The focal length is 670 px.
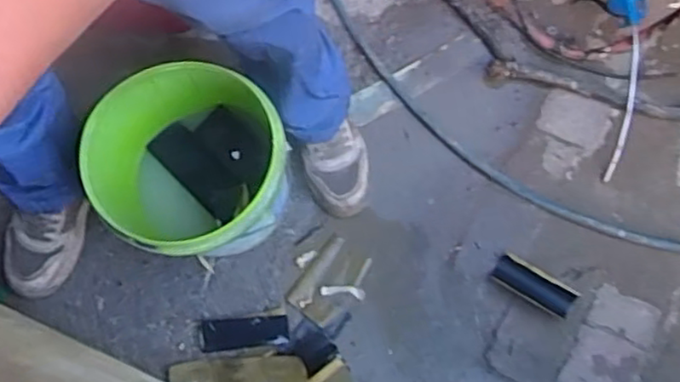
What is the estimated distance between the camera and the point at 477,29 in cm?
118.0

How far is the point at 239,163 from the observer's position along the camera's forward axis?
1014mm

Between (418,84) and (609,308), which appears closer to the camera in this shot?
(609,308)

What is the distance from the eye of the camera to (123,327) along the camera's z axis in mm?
1085

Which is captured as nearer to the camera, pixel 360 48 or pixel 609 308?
pixel 609 308

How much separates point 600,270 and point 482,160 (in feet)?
0.857

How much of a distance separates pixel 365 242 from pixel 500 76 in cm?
37.3

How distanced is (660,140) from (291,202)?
2.079ft

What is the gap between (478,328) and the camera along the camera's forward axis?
105.1 cm

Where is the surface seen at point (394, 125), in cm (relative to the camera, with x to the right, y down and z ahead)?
(9.4, -11.4, 115.5)

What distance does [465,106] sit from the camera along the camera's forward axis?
45.35 inches

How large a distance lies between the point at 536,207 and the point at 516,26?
0.332 meters

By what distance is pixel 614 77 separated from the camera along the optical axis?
1.099m

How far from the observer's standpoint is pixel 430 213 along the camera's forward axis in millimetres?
1115

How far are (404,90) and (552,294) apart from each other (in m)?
0.428

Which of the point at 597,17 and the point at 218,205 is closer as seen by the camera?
the point at 218,205

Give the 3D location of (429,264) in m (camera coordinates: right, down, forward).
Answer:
(0.148, 0.120, 1.091)

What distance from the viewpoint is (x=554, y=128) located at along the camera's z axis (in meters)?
1.121

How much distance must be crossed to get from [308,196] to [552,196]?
1.339ft

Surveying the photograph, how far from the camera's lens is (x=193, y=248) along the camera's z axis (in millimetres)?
892

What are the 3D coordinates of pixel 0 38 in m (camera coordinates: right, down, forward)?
(-0.141, -0.064, 0.288)
